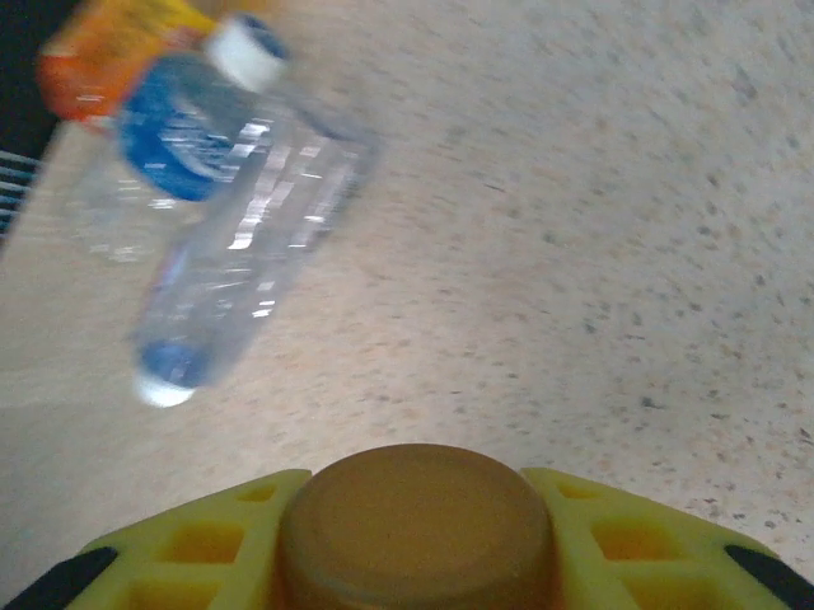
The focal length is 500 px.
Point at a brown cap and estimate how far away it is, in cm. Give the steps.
Position in the image: (402, 526)
Endpoints: (281, 527), (548, 527)
Span in the image = 548 - 281 = 267 px
Actual span ≈ 3.8 cm
Depth = focal length × actual span / span in the image = 500 × 3.8 / 267 = 7.1 cm
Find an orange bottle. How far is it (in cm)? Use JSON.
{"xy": [99, 54], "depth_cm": 27.4}
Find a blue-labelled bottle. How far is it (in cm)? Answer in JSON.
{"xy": [148, 184], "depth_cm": 25.8}
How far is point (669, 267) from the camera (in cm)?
16.4
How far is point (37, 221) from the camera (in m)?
0.459
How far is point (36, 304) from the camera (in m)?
0.458
